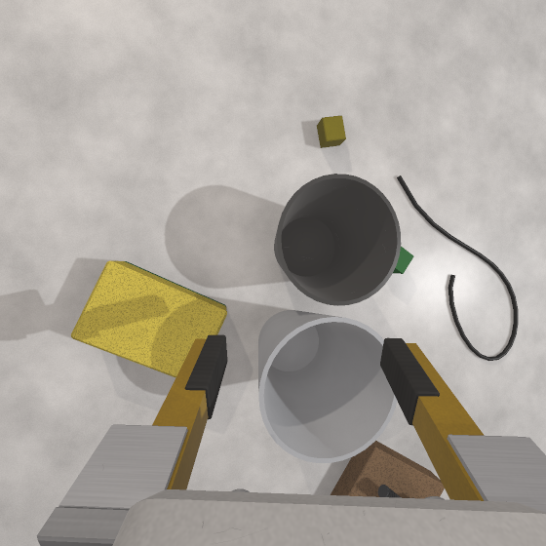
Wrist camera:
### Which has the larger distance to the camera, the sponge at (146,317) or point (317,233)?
point (317,233)

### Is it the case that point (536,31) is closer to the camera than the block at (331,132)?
no

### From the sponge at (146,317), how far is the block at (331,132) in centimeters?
22.7 cm

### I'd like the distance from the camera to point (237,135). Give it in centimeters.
26.3 cm

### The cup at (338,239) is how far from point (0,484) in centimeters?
36.1 cm

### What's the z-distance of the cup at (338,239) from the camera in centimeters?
27.1 cm

